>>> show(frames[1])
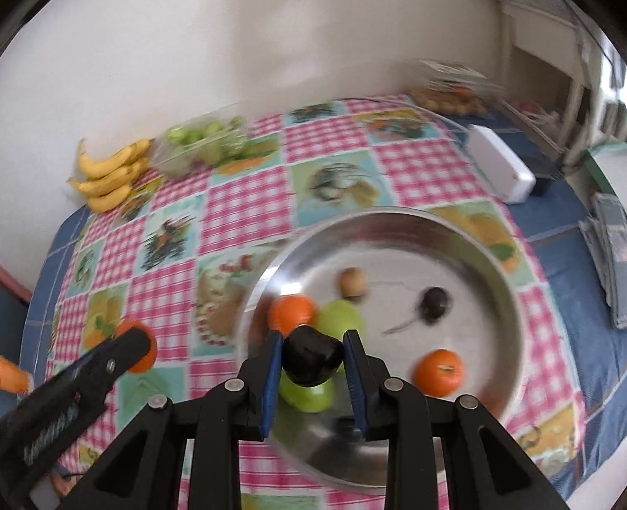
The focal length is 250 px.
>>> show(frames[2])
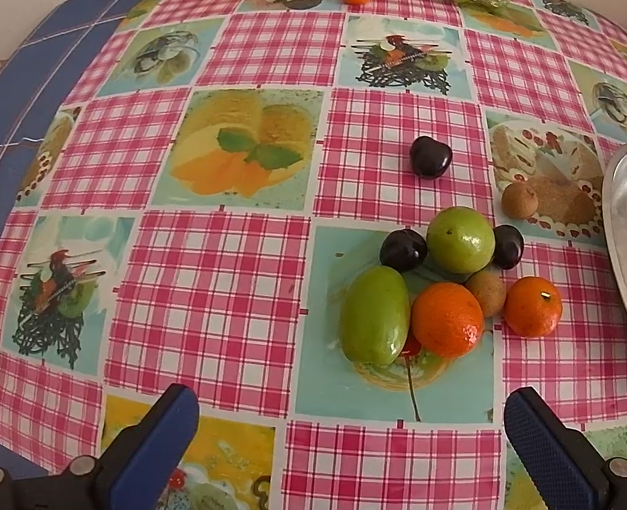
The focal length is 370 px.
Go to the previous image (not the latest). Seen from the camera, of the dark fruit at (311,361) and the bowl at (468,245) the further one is the bowl.
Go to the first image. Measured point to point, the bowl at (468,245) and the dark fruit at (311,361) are 173 mm apart.
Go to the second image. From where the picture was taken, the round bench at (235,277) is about 223 mm away.
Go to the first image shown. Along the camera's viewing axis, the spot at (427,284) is 212 mm out.
